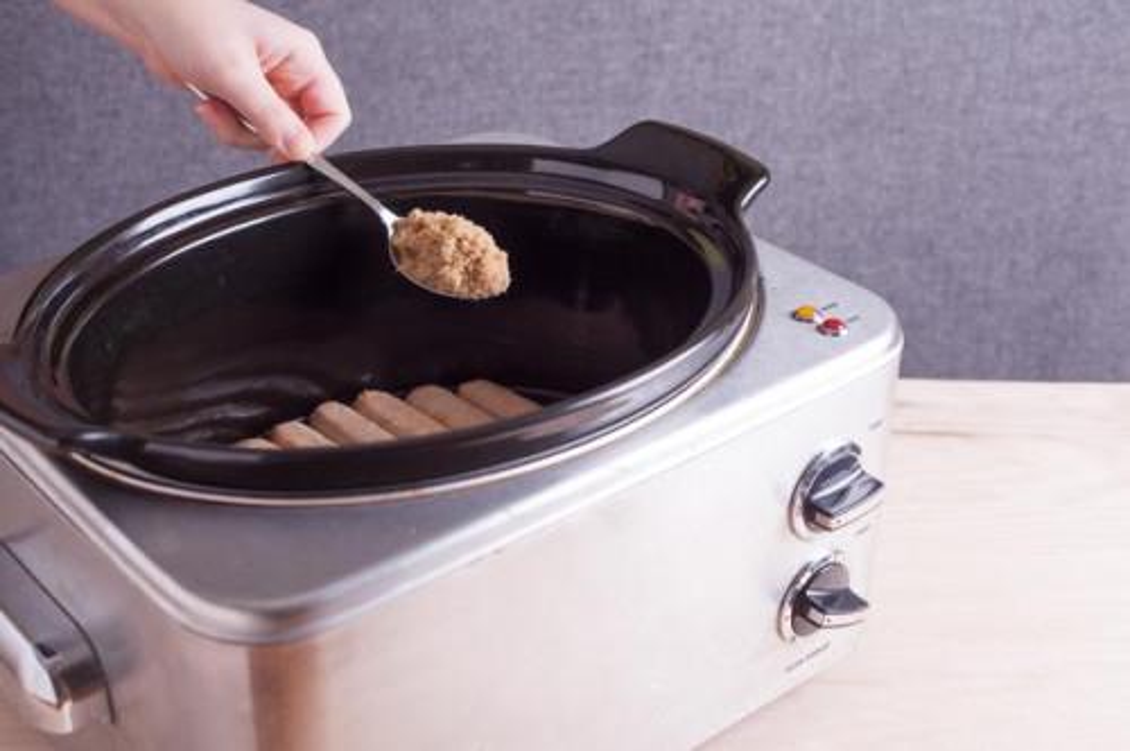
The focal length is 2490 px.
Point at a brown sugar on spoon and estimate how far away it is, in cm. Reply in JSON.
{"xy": [450, 254], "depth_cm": 105.7}
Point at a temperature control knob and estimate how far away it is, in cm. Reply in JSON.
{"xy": [832, 491], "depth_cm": 100.1}
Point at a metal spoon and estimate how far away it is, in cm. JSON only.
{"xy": [353, 191], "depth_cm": 107.8}
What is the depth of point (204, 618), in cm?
85.5
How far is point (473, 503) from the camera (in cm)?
89.9
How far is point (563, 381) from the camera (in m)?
1.116
